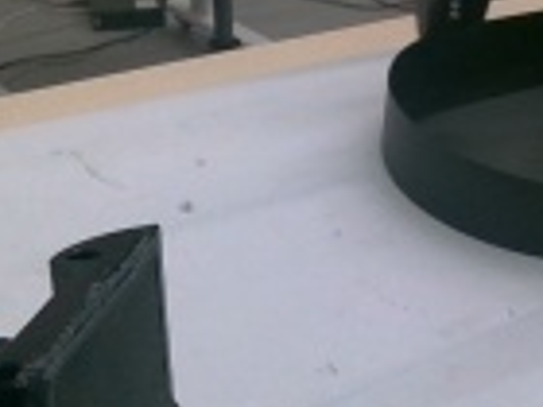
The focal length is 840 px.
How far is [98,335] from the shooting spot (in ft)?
0.293

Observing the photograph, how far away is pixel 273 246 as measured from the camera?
0.996ft

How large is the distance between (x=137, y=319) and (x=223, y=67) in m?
0.343

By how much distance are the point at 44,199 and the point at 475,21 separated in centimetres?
21.3

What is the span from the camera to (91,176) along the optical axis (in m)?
0.346

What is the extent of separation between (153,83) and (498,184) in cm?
19.6

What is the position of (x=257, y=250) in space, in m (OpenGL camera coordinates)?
(-0.004, -0.017, -0.302)

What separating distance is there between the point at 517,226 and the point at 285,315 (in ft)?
0.295

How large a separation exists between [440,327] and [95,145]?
0.176 m

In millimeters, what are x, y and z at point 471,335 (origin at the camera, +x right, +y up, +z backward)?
(64, -42, -261)

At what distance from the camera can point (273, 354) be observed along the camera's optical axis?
256 mm

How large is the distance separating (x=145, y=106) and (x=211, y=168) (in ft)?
0.215

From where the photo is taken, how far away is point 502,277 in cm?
28.7

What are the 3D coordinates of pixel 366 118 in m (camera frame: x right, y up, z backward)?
(0.045, 0.039, -0.390)

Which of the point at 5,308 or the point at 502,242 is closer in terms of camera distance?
the point at 5,308

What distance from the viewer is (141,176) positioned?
346 mm

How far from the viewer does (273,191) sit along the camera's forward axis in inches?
13.22

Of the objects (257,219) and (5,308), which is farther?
(257,219)

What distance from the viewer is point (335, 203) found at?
32.8 cm

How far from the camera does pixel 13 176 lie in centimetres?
34.6
